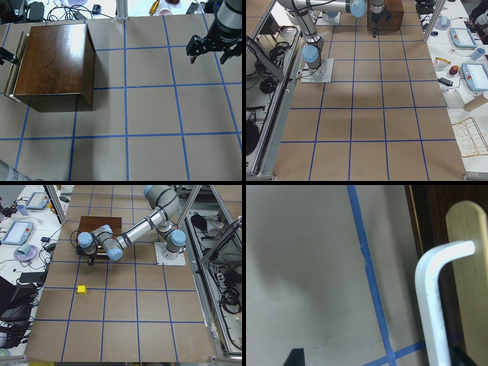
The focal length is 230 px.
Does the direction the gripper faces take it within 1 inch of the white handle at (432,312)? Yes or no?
no
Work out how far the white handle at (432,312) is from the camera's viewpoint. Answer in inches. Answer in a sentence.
The white handle at (432,312) lies at roughly 6.3 inches from the camera.
